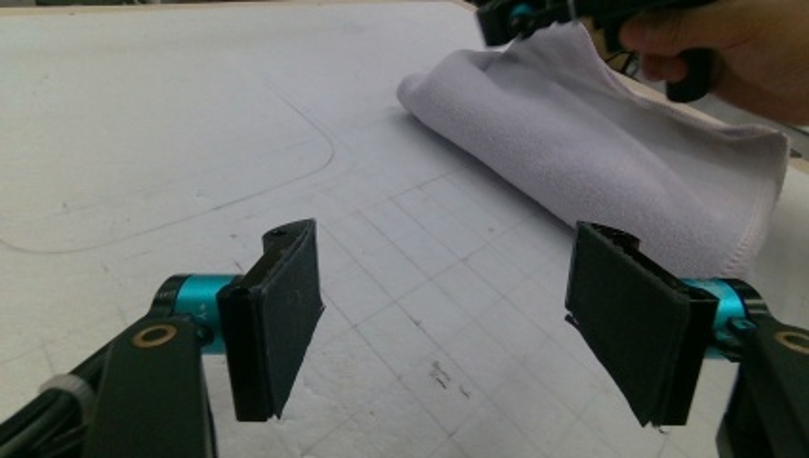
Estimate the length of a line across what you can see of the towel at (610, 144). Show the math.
Real size ≈ 18.6 cm
Edges: (449, 57), (766, 229)
Size in the image = √((766 − 449)² + (229 − 57)²) = 361 px
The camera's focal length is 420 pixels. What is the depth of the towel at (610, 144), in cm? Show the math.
Distance from the camera = focal length × real size ÷ size in the image = 420 × 18.6 ÷ 361 = 21.6 cm
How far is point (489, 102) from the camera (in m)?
0.233
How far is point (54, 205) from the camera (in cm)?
15.9
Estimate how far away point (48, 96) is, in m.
0.209
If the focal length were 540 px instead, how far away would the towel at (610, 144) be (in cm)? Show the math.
Distance from the camera = focal length × real size ÷ size in the image = 540 × 18.6 ÷ 361 = 27.8 cm
